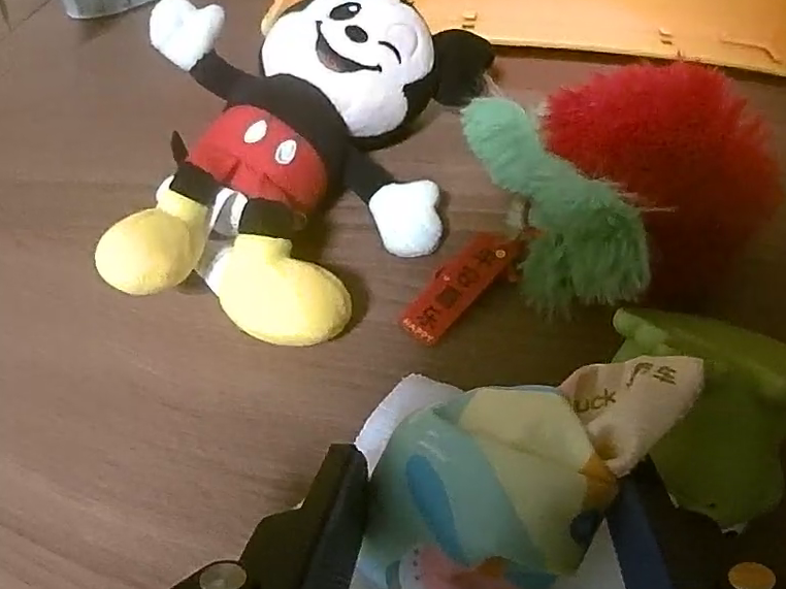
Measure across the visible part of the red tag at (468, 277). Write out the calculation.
Actual size: about 4.3 cm
Edges: (409, 335), (511, 236)
Apparent size = sqrt((511 - 409)^2 + (335 - 236)^2) = 142 px
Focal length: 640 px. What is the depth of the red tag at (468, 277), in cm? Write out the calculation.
Distance = focal length * actual size / apparent size = 640 * 4.3 / 142 = 19.4 cm
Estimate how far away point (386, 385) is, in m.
0.167
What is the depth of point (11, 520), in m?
0.130
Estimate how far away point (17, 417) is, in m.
0.150
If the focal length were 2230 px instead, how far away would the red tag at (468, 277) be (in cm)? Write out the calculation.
Distance = focal length * actual size / apparent size = 2230 * 4.3 / 142 = 67.5 cm
